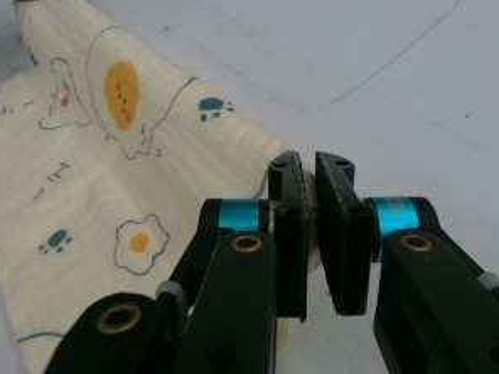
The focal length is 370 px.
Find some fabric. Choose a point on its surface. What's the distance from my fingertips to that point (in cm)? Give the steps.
Where the fingertips would meet: pixel (298, 192), depth ≈ 11.2 cm
Fabric: pixel (105, 142), depth ≈ 21.8 cm
Forward = object depth − fingertip depth = 21.8 − 11.2 = 10.6 cm
Right of the fingertips ≈ -10.6 cm
Down from the fingertips ≈ -2.4 cm
Distance = √(forward² + right² + down²) = √(10.6² + (-10.6)² + (-2.4)²) = 15.2 cm
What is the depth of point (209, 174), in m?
0.130
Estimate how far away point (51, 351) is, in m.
0.144
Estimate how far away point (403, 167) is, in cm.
16.4
